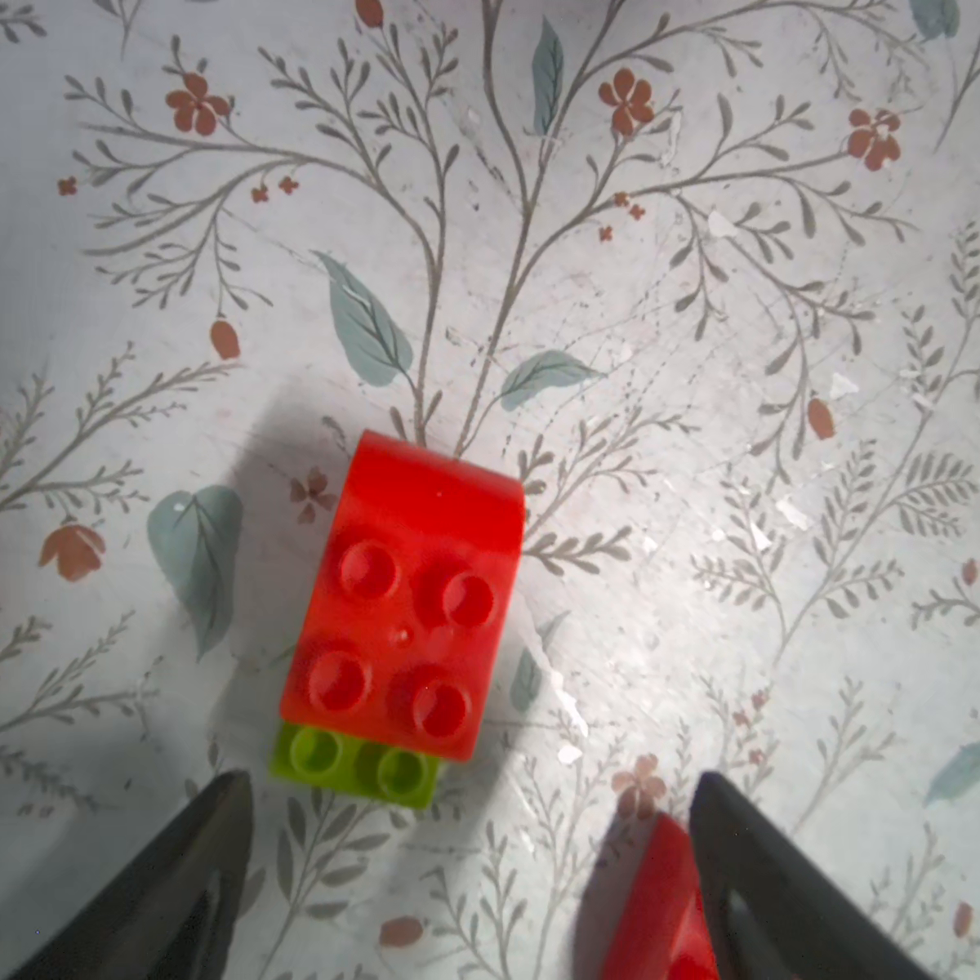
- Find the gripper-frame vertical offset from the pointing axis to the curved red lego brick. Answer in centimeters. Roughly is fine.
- Jog 3 cm up.
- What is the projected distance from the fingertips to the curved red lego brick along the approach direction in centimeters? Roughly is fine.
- 1 cm in the pointing direction.
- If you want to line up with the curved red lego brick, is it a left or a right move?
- Hmm, left.
